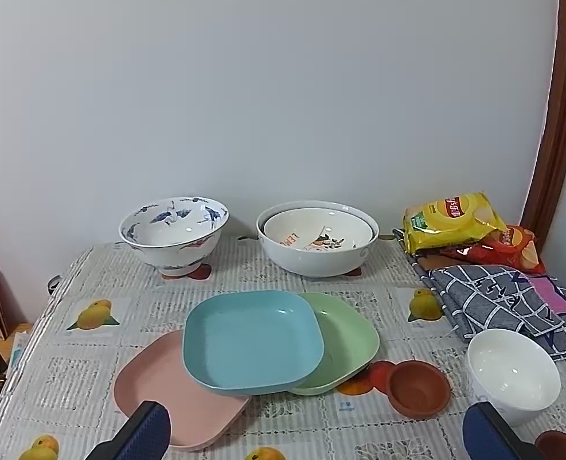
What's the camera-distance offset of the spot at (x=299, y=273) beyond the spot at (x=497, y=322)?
Looks like 15.7 cm.
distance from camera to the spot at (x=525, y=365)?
32.3 cm.
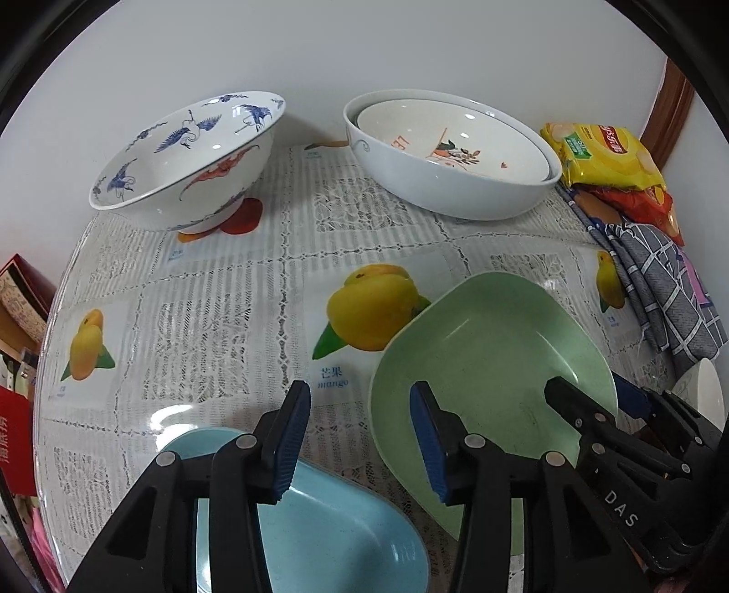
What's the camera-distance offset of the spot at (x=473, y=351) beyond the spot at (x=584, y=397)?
Looks like 4.8 cm.
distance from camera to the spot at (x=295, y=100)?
23.1 cm.
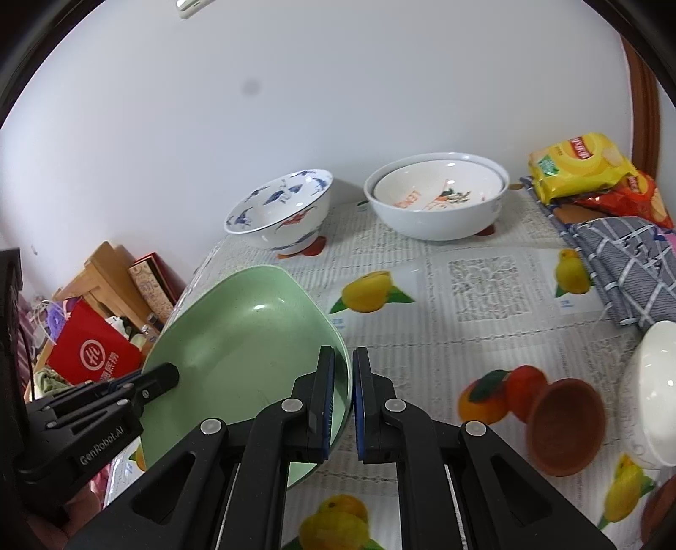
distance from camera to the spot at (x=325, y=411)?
7.8 cm.
